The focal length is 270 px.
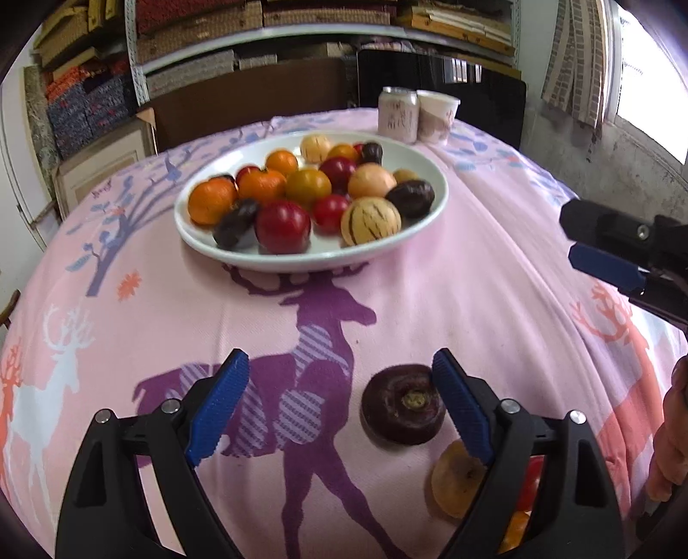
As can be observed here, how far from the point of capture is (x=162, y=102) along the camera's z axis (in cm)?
70.6

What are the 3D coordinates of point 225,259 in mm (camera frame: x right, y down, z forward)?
(-71, -15, 153)

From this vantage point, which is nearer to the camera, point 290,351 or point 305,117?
point 290,351

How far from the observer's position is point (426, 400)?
109 millimetres

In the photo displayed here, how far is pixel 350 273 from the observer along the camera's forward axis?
0.615 feet

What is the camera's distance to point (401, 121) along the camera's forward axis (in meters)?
0.339

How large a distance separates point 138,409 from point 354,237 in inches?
7.18

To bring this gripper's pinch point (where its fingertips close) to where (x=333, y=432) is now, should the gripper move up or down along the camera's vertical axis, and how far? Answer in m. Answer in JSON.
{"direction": "down", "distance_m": 0.039}

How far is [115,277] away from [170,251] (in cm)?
6.9

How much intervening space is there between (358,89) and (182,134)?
2.448 feet

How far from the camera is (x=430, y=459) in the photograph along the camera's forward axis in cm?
10.4

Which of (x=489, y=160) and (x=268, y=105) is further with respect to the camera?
(x=268, y=105)

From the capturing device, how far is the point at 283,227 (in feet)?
0.544

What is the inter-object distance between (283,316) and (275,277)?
0.115ft

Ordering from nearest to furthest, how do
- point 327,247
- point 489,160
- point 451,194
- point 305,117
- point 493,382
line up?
point 493,382 → point 327,247 → point 451,194 → point 489,160 → point 305,117

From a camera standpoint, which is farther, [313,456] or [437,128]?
[437,128]

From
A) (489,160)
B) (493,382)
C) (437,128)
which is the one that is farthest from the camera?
(437,128)

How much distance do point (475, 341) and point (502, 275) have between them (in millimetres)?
70

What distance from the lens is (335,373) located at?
13.8 centimetres

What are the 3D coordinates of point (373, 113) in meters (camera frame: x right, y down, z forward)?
(0.076, -0.381, 0.501)

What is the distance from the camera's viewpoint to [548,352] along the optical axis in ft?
0.438

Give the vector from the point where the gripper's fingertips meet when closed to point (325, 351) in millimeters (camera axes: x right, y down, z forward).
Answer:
(-8, 4, 16)

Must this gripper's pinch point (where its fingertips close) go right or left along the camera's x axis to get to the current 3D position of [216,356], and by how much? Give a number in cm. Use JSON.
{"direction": "left", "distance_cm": 7.5}

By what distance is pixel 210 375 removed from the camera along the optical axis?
0.445 feet

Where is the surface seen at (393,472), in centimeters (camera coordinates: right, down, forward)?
(2.6, 9.1, 10.1)

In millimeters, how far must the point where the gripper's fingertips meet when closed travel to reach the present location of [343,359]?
15

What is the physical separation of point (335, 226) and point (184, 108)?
1.083 metres
